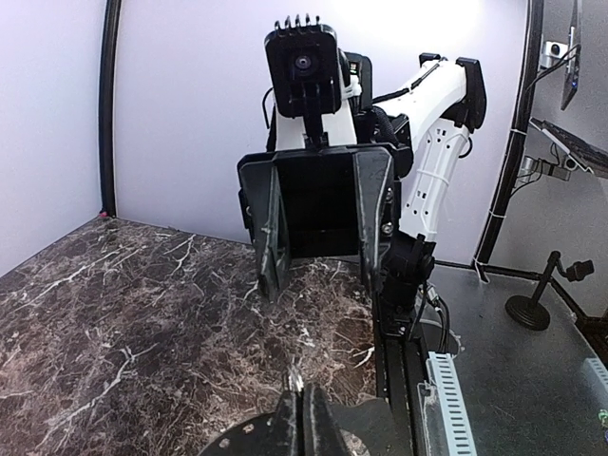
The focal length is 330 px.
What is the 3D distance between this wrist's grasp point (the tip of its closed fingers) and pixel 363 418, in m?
0.314

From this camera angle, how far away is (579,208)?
767 millimetres

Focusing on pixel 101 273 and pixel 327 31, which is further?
pixel 101 273

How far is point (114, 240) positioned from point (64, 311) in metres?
0.259

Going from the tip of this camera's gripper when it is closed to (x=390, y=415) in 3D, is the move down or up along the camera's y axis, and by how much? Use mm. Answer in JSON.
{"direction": "down", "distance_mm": 172}

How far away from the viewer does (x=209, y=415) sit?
0.326 meters

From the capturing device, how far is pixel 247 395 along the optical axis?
1.187 feet

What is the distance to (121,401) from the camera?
31.4 centimetres

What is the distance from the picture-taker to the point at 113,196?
32.95 inches

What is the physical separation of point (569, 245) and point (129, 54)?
1.433m

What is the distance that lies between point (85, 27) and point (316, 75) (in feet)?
2.597

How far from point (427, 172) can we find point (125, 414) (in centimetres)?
52.4

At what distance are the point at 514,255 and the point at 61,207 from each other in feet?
4.092

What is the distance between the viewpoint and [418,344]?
1.576 ft

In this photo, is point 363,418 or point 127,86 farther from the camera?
point 127,86

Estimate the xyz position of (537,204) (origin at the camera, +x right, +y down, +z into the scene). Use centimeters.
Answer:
(71.6, -7.3, 78.4)

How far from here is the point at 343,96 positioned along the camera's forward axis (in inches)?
6.77

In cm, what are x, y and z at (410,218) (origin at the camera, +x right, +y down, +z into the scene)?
(17.9, -1.8, 48.9)

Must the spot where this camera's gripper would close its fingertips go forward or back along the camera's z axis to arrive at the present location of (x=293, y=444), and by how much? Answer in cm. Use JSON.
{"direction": "back", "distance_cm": 3.0}

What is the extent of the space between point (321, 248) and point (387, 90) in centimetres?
55.4

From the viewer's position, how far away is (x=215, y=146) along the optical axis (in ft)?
2.432

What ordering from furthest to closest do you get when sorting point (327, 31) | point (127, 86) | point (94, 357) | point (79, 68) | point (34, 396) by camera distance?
point (127, 86), point (79, 68), point (94, 357), point (34, 396), point (327, 31)

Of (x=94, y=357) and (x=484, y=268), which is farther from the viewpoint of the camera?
(x=484, y=268)

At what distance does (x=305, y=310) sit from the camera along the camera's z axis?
538 millimetres

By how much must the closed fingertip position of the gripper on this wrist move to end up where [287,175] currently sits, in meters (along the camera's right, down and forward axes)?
(-0.007, -0.085, 0.093)

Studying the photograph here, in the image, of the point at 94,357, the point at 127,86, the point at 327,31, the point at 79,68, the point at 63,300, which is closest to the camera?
the point at 327,31

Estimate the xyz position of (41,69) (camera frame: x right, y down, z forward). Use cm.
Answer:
(-54.7, -34.3, 49.1)
